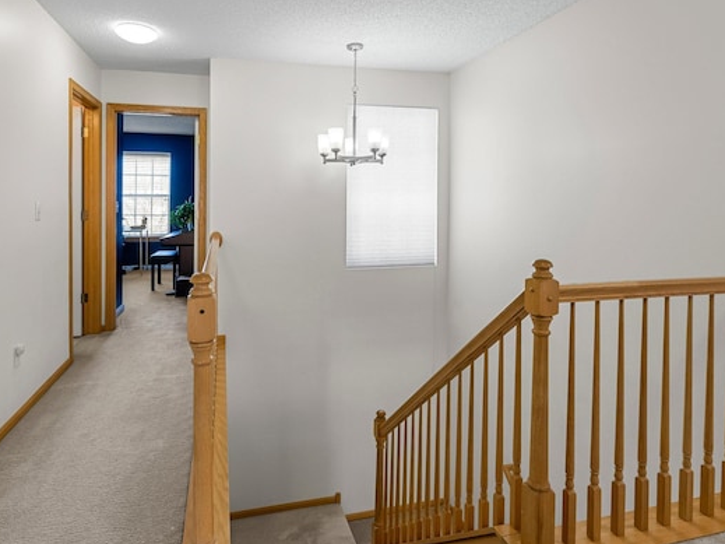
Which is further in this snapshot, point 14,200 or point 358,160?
point 358,160

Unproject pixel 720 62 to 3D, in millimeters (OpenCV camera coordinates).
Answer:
(1634, -962, 2442)

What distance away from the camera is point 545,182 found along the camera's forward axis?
3.69 m

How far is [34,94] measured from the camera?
3046 mm

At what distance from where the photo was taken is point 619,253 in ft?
10.0

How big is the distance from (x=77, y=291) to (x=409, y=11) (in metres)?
3.66

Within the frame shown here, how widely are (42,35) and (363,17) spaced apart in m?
2.11

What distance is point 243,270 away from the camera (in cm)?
456

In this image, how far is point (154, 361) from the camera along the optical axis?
3.91 meters

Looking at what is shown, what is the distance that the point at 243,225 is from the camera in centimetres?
454

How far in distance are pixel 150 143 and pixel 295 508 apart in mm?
7240

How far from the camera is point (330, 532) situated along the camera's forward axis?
456 cm

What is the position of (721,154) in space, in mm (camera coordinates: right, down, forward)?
(1639, -539, 2444)

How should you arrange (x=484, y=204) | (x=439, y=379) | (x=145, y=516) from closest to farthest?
1. (x=145, y=516)
2. (x=439, y=379)
3. (x=484, y=204)

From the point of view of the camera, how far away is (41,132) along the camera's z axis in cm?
317

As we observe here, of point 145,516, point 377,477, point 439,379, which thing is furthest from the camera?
point 377,477

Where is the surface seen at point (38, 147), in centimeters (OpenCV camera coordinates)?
(-207, -79, 313)

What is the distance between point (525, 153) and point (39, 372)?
3.71 meters

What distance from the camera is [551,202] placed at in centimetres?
364

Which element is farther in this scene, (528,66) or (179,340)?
(179,340)

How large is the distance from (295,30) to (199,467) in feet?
10.8

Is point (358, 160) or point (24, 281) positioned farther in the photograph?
point (358, 160)

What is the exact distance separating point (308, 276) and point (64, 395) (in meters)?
2.24
